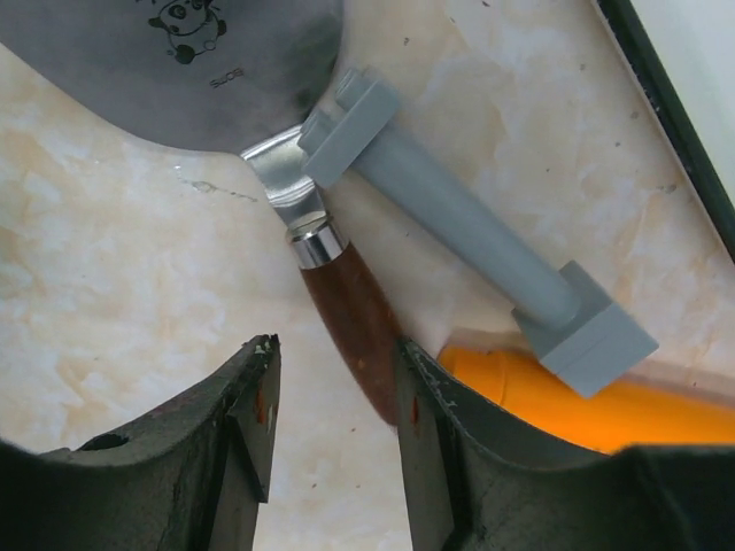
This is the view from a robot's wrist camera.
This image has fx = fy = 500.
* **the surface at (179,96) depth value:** 14 centimetres
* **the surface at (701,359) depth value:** 22 centimetres
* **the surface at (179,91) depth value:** 14 centimetres
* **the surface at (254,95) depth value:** 15 centimetres
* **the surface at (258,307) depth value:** 19 centimetres
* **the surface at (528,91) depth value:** 16 centimetres
